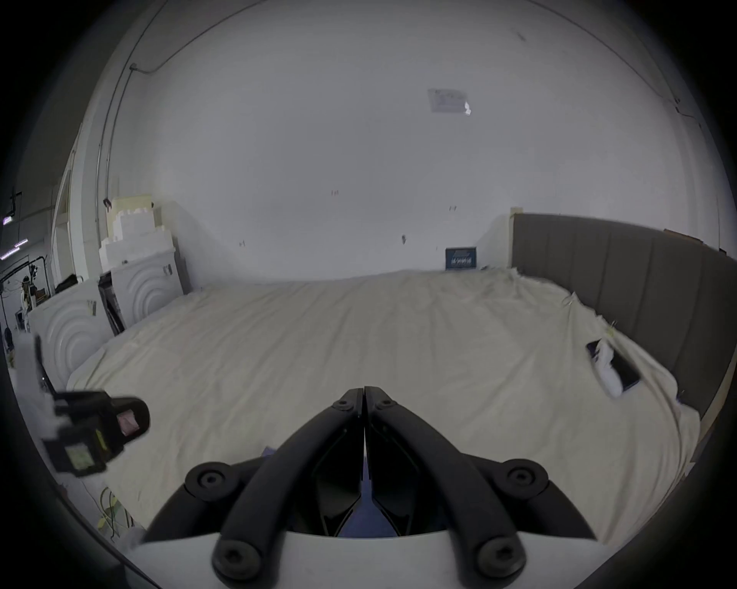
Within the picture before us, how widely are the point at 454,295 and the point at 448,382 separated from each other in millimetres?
425

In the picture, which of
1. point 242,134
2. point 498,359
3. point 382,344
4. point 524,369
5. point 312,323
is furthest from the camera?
point 242,134

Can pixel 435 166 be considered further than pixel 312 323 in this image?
Yes

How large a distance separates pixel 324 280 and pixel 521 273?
3.387 ft

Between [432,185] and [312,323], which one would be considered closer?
[312,323]

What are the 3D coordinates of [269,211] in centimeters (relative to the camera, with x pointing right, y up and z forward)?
(-57.3, 48.4, 111.6)

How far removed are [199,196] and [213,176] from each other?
0.178 metres

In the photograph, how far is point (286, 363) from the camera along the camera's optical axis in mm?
450

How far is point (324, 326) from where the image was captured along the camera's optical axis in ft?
1.991

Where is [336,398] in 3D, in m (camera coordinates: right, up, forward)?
(-0.056, -0.181, 0.349)

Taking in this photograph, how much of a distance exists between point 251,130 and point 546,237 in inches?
64.01

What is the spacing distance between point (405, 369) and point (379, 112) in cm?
119.6

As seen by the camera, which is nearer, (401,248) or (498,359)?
(498,359)

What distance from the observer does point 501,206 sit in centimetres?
98.1

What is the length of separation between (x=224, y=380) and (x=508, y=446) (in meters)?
0.536

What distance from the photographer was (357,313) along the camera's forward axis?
0.668 metres

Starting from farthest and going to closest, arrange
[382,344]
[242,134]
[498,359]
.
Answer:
[242,134], [382,344], [498,359]

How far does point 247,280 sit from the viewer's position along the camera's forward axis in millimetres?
1277

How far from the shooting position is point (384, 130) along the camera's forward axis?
3.008ft

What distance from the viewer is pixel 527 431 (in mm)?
222

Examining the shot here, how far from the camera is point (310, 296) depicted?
2.858 feet

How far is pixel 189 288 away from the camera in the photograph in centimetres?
132.8

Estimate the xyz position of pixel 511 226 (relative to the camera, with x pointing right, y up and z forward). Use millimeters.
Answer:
(751, 359, 954)
